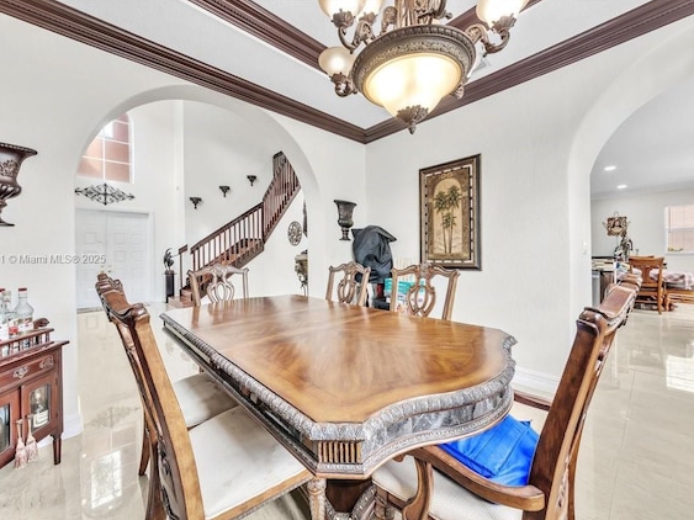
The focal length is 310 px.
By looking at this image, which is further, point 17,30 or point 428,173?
point 428,173

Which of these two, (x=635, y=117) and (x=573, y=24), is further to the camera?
(x=635, y=117)

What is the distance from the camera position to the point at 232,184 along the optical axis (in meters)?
7.32

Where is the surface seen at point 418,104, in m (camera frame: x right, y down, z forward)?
(0.34, -0.74, 1.49)

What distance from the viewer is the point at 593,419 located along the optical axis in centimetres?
211

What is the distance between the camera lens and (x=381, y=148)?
387cm

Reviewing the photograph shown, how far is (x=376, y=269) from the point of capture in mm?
3621

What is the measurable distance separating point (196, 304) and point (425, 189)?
8.21 ft

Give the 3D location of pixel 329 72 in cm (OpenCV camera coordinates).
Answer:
(-9, -102, 169)

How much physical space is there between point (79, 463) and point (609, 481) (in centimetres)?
274

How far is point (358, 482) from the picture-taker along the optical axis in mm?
1098

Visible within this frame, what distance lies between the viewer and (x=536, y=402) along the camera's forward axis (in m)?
1.16

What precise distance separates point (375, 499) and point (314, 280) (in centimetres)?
278

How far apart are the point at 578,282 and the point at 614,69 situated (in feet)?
5.12

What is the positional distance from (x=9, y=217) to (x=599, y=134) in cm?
420

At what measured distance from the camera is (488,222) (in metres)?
2.92

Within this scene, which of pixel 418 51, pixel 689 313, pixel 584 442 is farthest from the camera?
pixel 689 313

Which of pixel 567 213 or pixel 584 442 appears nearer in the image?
pixel 584 442

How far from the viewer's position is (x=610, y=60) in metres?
2.25

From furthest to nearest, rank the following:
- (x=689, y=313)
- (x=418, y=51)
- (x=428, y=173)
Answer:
(x=689, y=313) → (x=428, y=173) → (x=418, y=51)

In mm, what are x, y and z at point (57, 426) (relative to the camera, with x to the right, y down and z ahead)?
(-1605, 923, 1712)

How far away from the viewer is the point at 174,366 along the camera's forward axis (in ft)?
10.1

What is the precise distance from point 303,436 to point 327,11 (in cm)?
150
